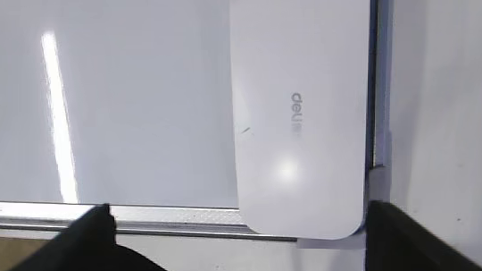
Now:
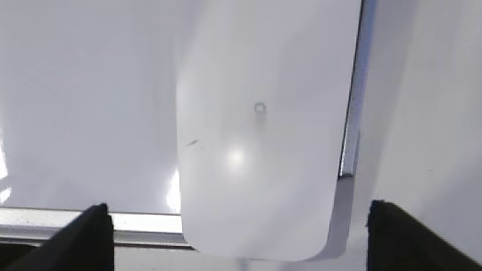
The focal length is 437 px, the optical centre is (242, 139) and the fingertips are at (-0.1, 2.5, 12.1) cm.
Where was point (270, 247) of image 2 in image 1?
[312, 225]
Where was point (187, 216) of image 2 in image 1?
[245, 201]
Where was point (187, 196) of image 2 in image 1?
[243, 177]
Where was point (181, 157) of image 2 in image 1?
[237, 144]
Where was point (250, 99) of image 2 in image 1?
[288, 92]
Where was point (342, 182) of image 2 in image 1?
[374, 171]
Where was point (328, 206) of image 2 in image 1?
[359, 188]
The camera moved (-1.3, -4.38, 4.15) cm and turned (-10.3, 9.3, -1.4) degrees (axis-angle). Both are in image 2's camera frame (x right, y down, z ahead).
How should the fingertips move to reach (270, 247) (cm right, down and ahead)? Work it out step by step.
Same point in image 1: (312, 225)
Lens distortion: small
Corrected for the turn = (312, 225) rotated by (10.3, -9.3, 1.4) degrees = (239, 145)
Parallax in y = 145 − 247 = -102 px
Pixels from centre = 145 − 139 = 6 px
Depth = (focal length × move down − pixels from centre × move ahead) ÷ parallax = (437 × (-4.38) − 6 × 4.15) ÷ (-102) = (-1914.06 − 24.9) ÷ (-102) = -1938.96 ÷ (-102) = 19.0 cm
Right of the camera = (x − centre x) × depth ÷ focal length = (270 − 242) × 19.0 ÷ 437 = 1.2 cm
Down from the camera = (y − centre y) × depth ÷ focal length = (247 − 139) × 19.0 ÷ 437 = 4.7 cm
Offset = (right, down, depth) − fingertips = (1.2, 4.7, 19.0) − (-0.1, 2.5, 12.1) = (1.3, 2.2, 6.9) cm
Would the fingertips close on that exact spot? no
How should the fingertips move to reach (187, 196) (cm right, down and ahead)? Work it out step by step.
Same point in image 1: (243, 177)
Lens distortion: small
Corrected for the turn = (243, 177) rotated by (10.3, -9.3, 1.4) degrees = (171, 97)
Parallax in y = 97 − 196 = -99 px
Pixels from centre = 97 − 139 = -42 px
Depth = (focal length × move down − pixels from centre × move ahead) ÷ parallax = (437 × (-4.38) − (-42) × 4.15) ÷ (-99) = (-1914.06 − (-174.3)) ÷ (-99) = -1739.76 ÷ (-99) = 17.6 cm
Right of the camera = (x − centre x) × depth ÷ focal length = (187 − 242) × 17.6 ÷ 437 = -2.2 cm
Down from the camera = (y − centre y) × depth ÷ focal length = (196 − 139) × 17.6 ÷ 437 = 2.3 cm
Offset = (right, down, depth) − fingertips = (-2.2, 2.3, 17.6) − (-0.1, 2.5, 12.1) = (-2.1, -0.2, 5.5) cm
Would the fingertips close on that exact spot? no
